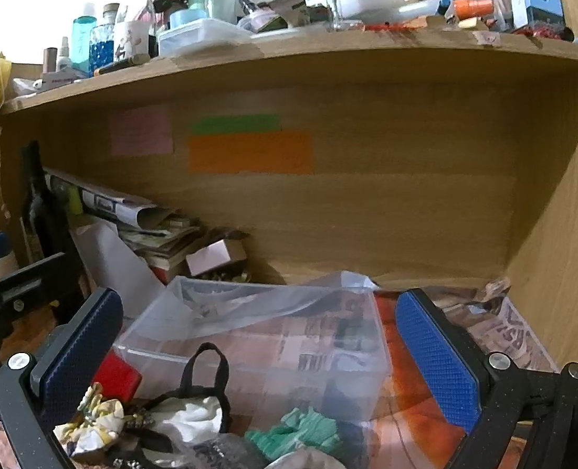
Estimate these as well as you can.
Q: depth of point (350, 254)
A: 495 mm
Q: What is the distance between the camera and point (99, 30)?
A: 295 mm
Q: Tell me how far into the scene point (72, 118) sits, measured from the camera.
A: 500 mm
